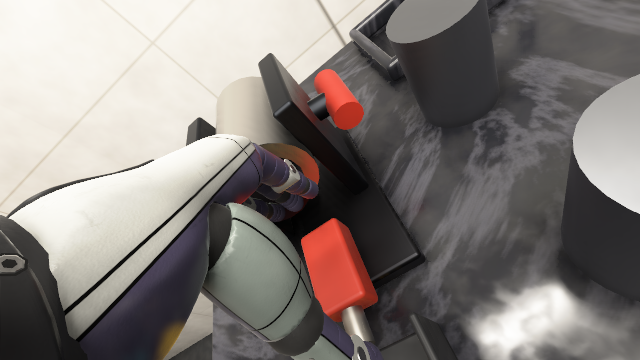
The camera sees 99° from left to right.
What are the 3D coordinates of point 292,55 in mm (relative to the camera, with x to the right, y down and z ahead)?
(-65, -296, 651)

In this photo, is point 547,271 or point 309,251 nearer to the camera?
point 547,271

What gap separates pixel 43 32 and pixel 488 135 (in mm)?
757

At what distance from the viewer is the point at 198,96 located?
65.7cm

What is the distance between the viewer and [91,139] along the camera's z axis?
0.658 m

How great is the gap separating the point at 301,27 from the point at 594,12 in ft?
1.610

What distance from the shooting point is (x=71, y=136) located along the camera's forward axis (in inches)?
25.22

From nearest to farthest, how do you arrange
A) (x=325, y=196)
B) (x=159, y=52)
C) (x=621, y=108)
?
(x=621, y=108)
(x=325, y=196)
(x=159, y=52)

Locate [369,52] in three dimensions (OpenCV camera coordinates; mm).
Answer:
(83, -214, 459)

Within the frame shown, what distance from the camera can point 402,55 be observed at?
10.96 inches

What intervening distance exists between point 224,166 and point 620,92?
197 mm

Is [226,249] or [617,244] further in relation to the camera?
[617,244]

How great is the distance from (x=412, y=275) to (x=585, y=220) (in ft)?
0.507

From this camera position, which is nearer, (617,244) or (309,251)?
(617,244)

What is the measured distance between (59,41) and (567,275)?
32.41 inches

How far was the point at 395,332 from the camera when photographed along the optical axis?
0.263 meters

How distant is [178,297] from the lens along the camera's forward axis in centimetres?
6.1

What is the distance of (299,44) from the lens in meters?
0.639

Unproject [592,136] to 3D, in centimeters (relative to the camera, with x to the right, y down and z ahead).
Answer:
(13.7, -2.2, 13.8)

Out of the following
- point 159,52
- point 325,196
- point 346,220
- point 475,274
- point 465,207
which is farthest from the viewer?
point 159,52

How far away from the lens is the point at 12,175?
0.665 meters

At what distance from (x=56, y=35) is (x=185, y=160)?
0.672m

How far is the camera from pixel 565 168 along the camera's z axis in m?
0.250
